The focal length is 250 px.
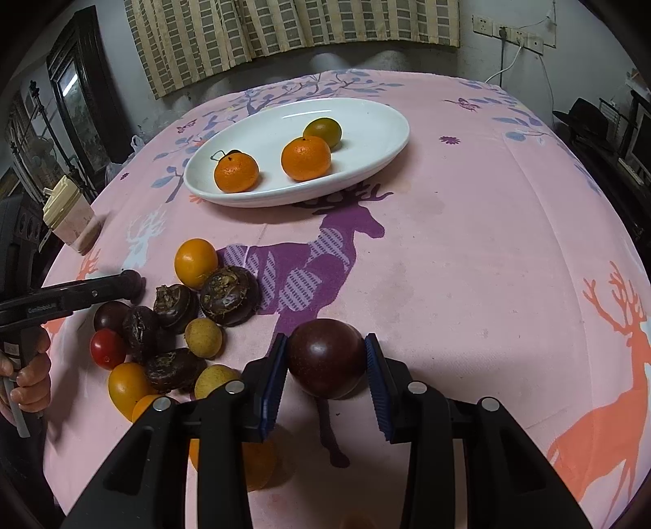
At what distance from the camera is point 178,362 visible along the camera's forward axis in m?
0.122

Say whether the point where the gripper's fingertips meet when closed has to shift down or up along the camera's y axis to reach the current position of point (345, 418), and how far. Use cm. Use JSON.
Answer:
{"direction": "down", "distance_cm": 3.6}

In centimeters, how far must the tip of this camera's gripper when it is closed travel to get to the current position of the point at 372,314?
3.3

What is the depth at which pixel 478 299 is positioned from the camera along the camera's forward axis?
13.4 centimetres

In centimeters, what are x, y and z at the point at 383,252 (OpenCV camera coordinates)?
(3.8, -1.7, 16.7)

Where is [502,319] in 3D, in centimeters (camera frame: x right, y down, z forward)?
(10.6, 2.6, 12.3)

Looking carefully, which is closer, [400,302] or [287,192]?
[400,302]

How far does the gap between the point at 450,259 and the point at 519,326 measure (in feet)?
0.214

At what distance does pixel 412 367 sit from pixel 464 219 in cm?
12.1

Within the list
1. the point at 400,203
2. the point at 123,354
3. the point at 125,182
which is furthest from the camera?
the point at 125,182

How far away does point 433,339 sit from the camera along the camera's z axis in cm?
12.7

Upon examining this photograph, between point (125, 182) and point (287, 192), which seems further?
point (125, 182)

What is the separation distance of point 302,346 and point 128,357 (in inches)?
6.35

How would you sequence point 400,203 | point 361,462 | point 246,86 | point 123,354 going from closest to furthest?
1. point 361,462
2. point 123,354
3. point 400,203
4. point 246,86

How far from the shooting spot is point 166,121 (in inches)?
34.46

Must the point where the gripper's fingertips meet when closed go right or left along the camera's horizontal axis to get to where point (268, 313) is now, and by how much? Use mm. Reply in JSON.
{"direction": "left", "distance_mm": 39}

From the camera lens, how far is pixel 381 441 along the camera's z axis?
0.336ft

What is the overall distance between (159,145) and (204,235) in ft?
1.472

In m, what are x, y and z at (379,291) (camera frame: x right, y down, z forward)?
(0.032, 0.009, 0.151)

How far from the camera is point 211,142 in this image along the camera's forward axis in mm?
279

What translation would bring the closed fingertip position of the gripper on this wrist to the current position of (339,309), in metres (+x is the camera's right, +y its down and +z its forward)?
(0.006, -0.017, 0.020)

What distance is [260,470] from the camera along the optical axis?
0.277 ft

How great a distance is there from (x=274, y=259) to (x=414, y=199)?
12.2 centimetres

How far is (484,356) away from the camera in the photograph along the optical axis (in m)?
0.114

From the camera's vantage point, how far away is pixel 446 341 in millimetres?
125

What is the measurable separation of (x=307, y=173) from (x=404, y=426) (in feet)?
0.654

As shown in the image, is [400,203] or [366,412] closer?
[366,412]
